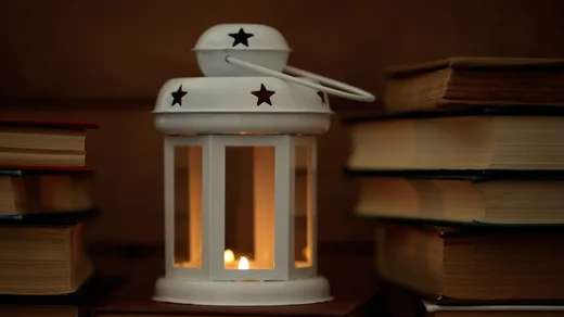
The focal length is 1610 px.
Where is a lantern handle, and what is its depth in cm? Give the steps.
Position in the image: (303, 81)
Edge pixels: (226, 58), (374, 98)
Apparent span = sqrt((374 - 226)^2 + (98 - 58)^2) = 153 px
Physical span ≈ 11.8 cm
Depth = focal length * physical span / apparent span = 1610 * 11.8 / 153 = 124.2 cm
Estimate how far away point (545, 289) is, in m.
1.176
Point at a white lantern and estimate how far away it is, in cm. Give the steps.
Position in the image: (242, 174)
Edge pixels: (238, 304), (246, 24)
Apparent span = sqrt((246 - 238)^2 + (304 - 24)^2) = 280 px
Physical span ≈ 21.2 cm
Depth = focal length * physical span / apparent span = 1610 * 21.2 / 280 = 121.9 cm
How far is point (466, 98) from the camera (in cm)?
116.4
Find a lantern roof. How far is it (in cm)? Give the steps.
Position in the image: (241, 89)
Edge pixels: (163, 87), (325, 93)
Apparent span = sqrt((325 - 163)^2 + (93 - 87)^2) = 162 px
Physical span ≈ 12.2 cm
Depth = focal length * physical span / apparent span = 1610 * 12.2 / 162 = 121.2 cm
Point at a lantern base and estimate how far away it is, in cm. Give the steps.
Position in the image: (244, 291)
Edge pixels: (155, 291), (329, 291)
Apparent span = 329 - 155 = 174 px
Physical span ≈ 13.1 cm
Depth = focal length * physical span / apparent span = 1610 * 13.1 / 174 = 121.2 cm
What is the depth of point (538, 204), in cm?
116.1
